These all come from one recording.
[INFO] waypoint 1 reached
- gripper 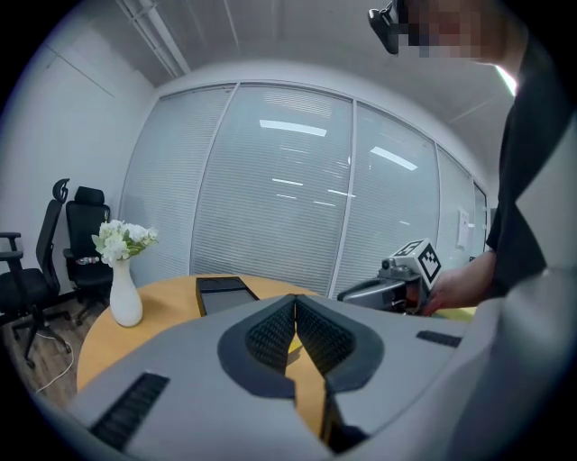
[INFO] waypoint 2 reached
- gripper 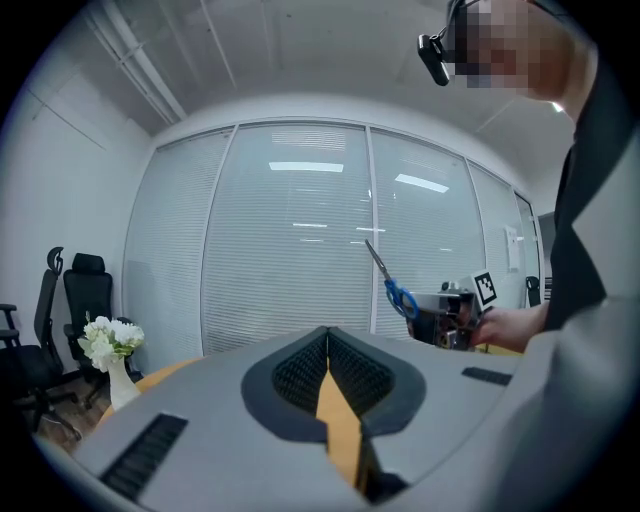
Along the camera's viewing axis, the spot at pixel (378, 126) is 1005 millimetres out.
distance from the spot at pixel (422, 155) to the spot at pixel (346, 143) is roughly 677 millimetres
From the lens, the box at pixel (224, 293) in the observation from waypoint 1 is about 478 millimetres away.
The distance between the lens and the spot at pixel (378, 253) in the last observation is 885 millimetres.
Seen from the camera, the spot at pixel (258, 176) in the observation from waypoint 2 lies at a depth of 917 millimetres.
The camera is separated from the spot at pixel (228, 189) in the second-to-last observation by 901 millimetres.
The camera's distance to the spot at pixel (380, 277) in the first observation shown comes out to 228 millimetres.
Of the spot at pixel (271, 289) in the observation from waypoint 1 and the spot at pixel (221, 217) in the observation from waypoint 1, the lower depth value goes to the spot at pixel (271, 289) in the observation from waypoint 1.
